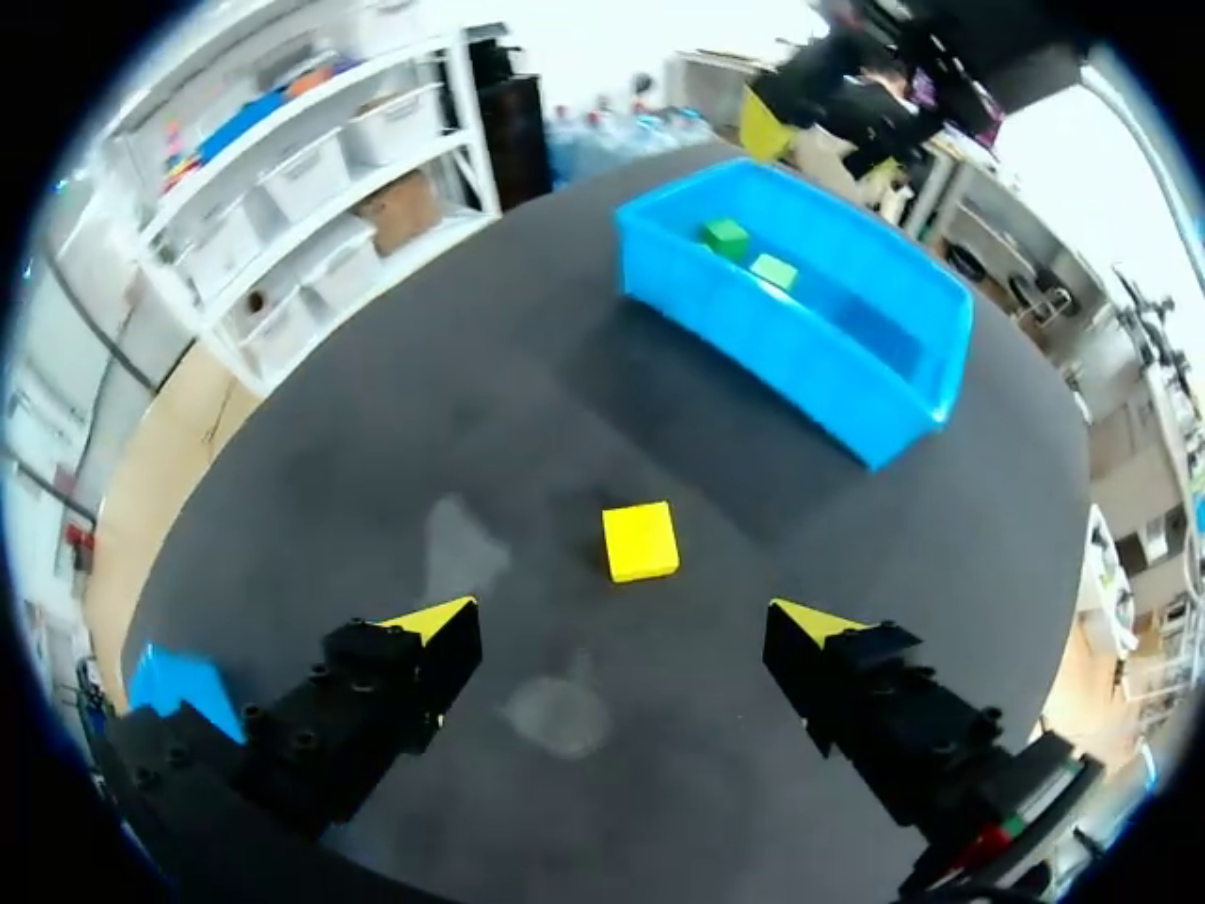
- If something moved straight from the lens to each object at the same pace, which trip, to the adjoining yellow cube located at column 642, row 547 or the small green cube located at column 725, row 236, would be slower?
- the small green cube
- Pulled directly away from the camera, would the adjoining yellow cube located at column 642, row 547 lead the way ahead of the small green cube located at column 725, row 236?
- no
